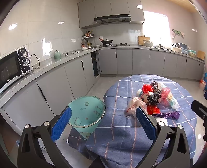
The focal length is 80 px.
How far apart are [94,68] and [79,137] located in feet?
5.826

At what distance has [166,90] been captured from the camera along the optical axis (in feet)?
0.831

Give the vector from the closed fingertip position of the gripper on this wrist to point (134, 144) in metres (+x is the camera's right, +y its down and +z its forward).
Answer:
(0.095, 0.150, 0.052)

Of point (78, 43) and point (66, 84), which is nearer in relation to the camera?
point (66, 84)

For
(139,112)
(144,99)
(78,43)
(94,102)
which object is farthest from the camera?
(78,43)

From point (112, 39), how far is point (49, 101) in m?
2.234

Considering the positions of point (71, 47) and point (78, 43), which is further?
point (78, 43)

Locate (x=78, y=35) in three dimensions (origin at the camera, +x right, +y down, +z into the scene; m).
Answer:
(-0.691, -1.396, 1.850)

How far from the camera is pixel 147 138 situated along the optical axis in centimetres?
18.8

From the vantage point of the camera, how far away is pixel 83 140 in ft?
1.352

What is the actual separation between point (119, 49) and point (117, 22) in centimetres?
96.5

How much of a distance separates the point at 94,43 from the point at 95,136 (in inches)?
98.37

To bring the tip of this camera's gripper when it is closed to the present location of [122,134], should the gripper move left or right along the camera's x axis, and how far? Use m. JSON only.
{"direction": "right", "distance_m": 0.064}

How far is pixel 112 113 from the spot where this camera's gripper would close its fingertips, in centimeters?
20.5

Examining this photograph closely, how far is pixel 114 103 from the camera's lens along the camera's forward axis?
0.369 metres

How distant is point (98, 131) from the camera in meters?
0.286

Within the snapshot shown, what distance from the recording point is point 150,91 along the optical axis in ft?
0.993

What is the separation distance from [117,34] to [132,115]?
2.332 meters

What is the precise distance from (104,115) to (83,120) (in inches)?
10.98

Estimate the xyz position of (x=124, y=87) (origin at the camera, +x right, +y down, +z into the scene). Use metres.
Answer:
(0.129, 0.018, 0.485)

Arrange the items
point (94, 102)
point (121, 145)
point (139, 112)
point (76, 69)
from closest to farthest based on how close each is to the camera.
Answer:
point (139, 112), point (121, 145), point (94, 102), point (76, 69)

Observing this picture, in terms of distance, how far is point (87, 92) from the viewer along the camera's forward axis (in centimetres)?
143.3

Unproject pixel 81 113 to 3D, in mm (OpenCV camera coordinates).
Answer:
(-145, 194, 500)

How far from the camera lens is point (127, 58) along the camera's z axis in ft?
5.753

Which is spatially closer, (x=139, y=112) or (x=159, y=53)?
(x=139, y=112)

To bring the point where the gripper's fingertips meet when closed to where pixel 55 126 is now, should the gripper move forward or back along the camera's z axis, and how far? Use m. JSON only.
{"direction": "back", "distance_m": 0.068}

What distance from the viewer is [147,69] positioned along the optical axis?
173.6 centimetres
